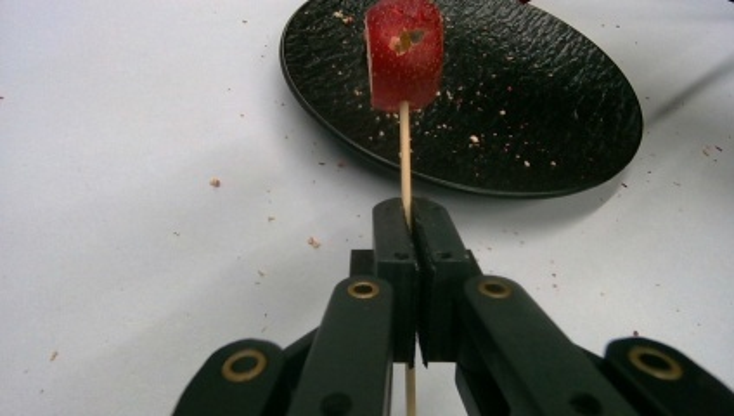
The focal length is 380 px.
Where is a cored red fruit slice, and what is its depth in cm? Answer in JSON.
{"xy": [404, 21], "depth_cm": 8.2}
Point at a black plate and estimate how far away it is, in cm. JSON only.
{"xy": [528, 130], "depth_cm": 20.6}
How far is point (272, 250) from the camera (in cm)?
15.4
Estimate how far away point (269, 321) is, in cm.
13.7
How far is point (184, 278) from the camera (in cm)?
14.3
